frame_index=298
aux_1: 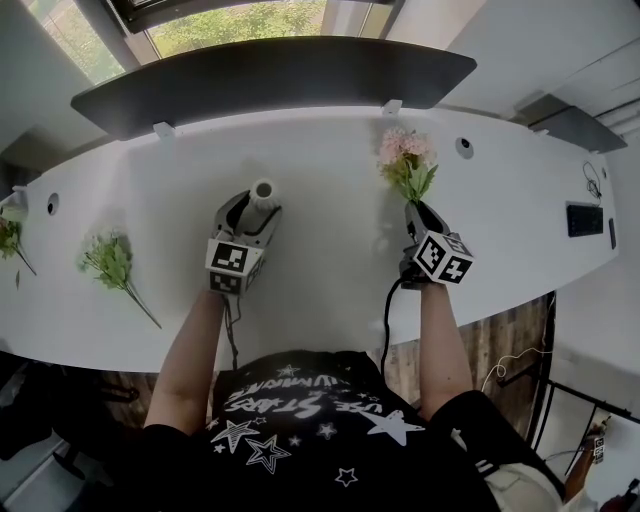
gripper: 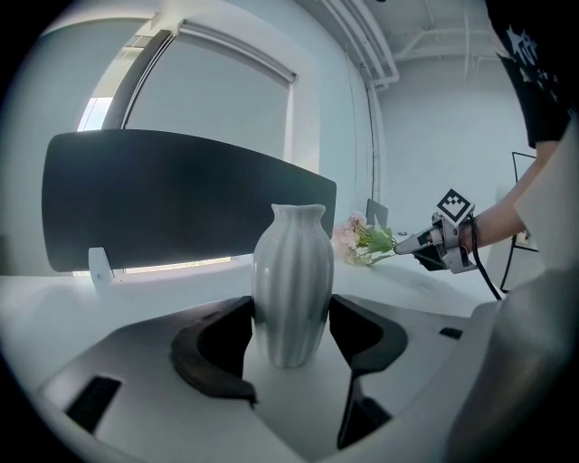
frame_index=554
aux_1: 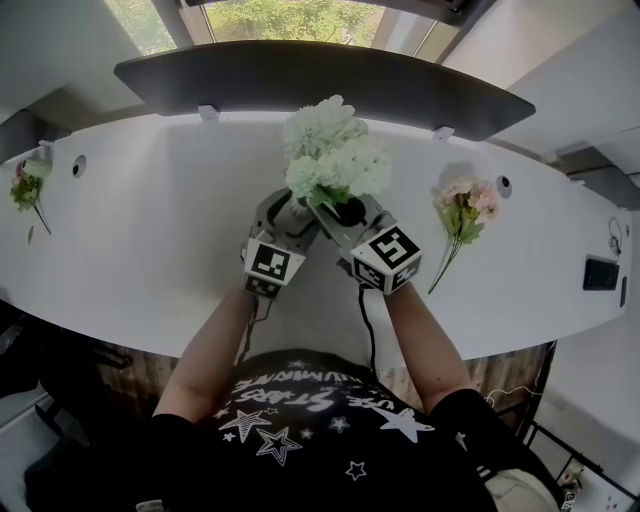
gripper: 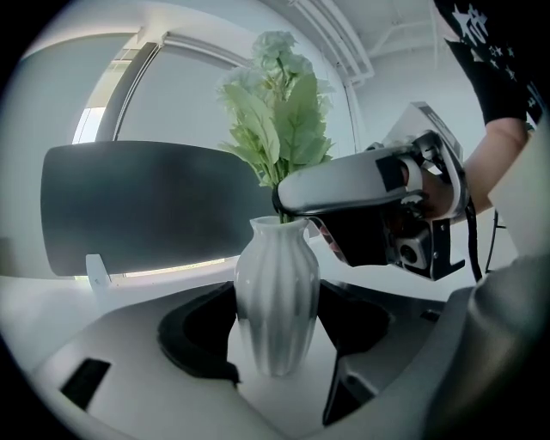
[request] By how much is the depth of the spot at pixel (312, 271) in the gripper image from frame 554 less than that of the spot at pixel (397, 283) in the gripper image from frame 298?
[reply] 0.150 metres.
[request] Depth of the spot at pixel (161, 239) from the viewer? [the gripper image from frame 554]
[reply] 0.184 metres.
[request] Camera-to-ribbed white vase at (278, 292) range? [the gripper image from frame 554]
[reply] 0.061 metres.
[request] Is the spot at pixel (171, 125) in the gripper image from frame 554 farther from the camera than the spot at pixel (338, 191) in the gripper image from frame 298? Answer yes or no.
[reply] No.
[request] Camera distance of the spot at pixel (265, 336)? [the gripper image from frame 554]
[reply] 0.061 metres.
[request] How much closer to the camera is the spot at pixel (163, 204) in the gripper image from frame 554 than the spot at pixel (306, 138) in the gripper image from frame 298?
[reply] 0.386 metres.
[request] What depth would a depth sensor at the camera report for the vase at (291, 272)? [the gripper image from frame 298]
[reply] 0.067 metres.
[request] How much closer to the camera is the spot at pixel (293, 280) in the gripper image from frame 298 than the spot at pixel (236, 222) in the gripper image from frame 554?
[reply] 0.213 metres.
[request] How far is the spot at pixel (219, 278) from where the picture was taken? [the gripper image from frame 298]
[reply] 0.214 metres.
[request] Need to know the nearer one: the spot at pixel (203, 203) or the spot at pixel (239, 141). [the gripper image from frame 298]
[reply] The spot at pixel (203, 203).
